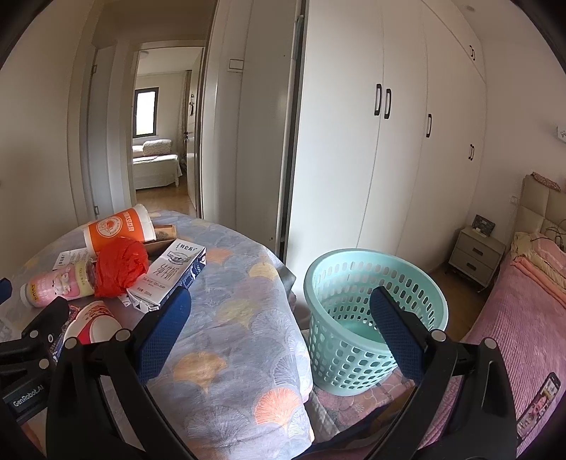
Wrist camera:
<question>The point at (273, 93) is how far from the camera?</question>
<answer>61.1 cm</answer>
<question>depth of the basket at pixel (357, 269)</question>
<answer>44.9 cm</answer>
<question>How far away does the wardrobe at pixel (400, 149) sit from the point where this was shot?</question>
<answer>76.5 cm</answer>
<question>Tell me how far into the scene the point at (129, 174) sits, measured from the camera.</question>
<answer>185.7 cm</answer>
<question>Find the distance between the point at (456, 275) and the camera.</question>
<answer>148.5 cm</answer>
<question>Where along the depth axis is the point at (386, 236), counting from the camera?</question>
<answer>96.2 cm</answer>
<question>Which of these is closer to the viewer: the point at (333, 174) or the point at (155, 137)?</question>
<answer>the point at (333, 174)</answer>
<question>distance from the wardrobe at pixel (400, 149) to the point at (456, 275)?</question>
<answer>150.9 cm</answer>
